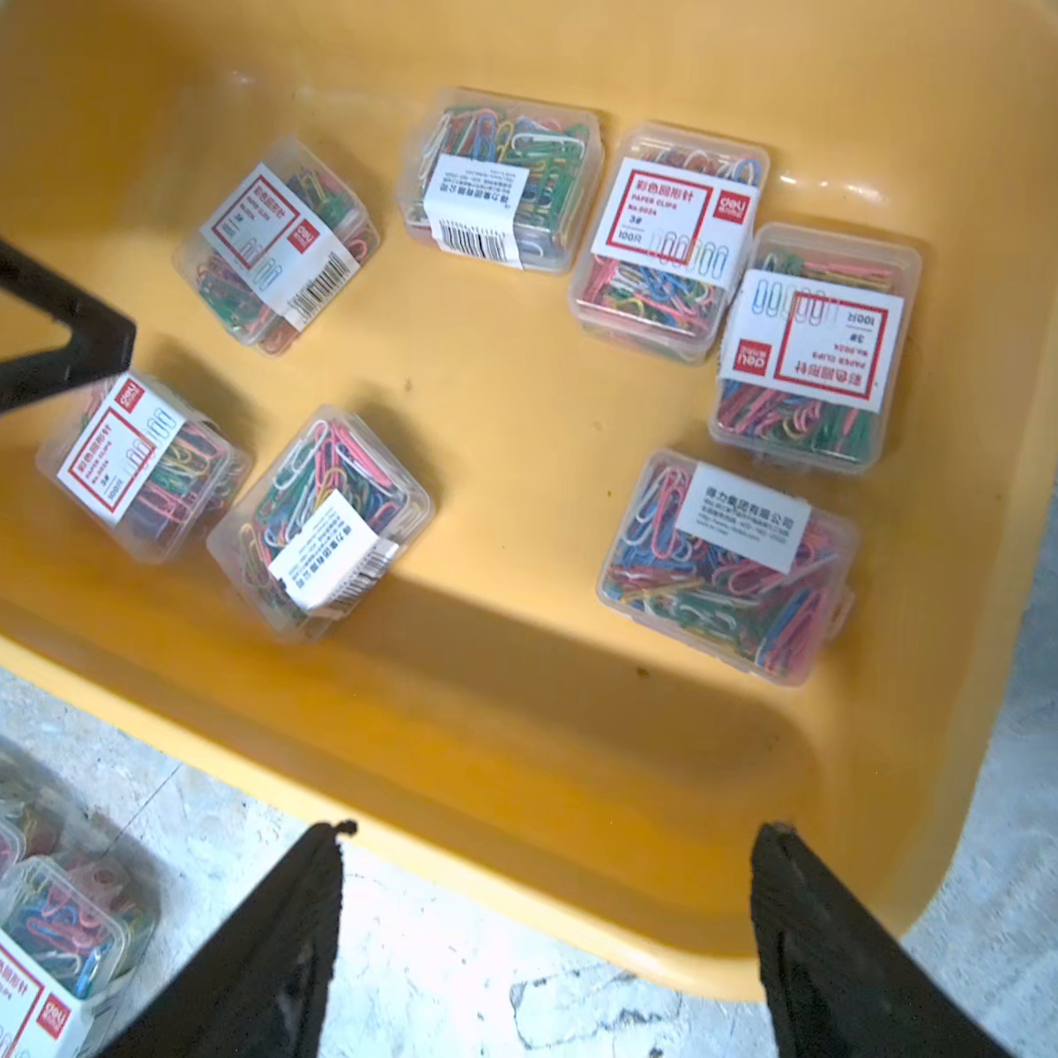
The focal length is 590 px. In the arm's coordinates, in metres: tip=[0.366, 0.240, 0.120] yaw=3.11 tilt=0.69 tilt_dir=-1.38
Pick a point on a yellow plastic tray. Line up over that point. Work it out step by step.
Yellow plastic tray: at (566, 765)
Where the gripper would land: (597, 754)
Offset right in the picture ~ -0.011 m
Offset up in the picture ~ -0.003 m
Picture right, in the arm's axes = (cos(yaw), sin(yaw)) = (cos(3.11), sin(3.11)) = (-1.000, 0.032)
Picture up, in the arm's axes = (-sin(yaw), cos(yaw)) = (-0.032, -1.000)
Move = offset right * picture right + offset up * picture up = -0.011 * (-1.000, 0.032) + (-0.003) * (-0.032, -1.000) = (0.011, 0.003) m
New position = tip + move = (0.366, 0.240) + (0.011, 0.003) = (0.377, 0.243) m
Distance to move = sqrt(0.011**2 + 0.003**2) = 0.011 m
Lined up before moving (within 0.02 m)? 0.011 < 0.02, so yes
